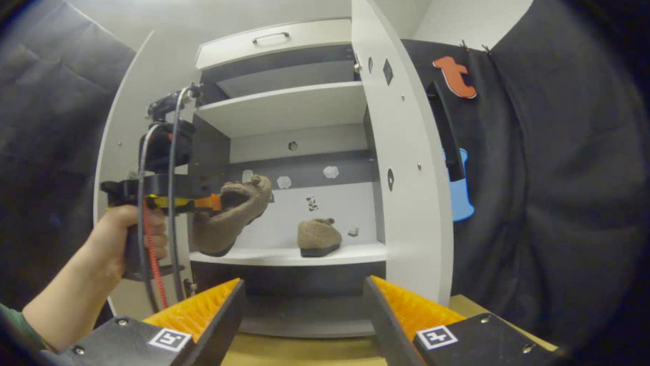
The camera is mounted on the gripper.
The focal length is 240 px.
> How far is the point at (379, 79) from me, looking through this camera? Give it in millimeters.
351 millimeters
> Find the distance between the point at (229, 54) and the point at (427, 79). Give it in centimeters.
81 centimeters
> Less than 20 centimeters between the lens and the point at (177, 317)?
yes
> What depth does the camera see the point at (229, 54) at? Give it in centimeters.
56 centimeters
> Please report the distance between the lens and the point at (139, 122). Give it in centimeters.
34 centimeters
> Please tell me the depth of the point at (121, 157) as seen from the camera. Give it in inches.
11 inches
